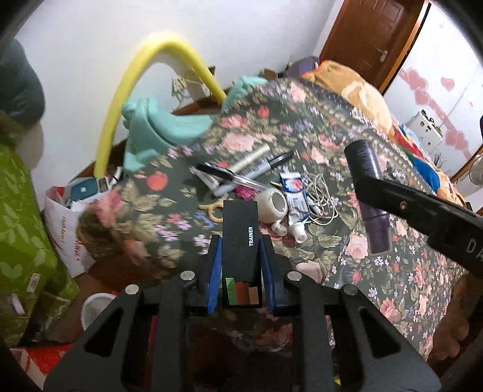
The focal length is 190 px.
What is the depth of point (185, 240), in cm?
18.0
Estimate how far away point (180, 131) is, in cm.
63.9
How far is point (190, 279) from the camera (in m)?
0.074
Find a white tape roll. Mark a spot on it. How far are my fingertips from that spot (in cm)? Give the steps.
Where the fingertips would meet: pixel (241, 243), depth ≈ 13.1 cm
White tape roll: pixel (272, 206), depth ≈ 20.5 cm
Forward = object depth - fingertip depth = 20.5 - 13.1 = 7.4 cm
Right of the fingertips ≈ 3.5 cm
Down from the fingertips ≈ -2.2 cm
Total distance = √(forward² + right² + down²) = √(7.4² + 3.5² + (-2.2)²) = 8.5 cm
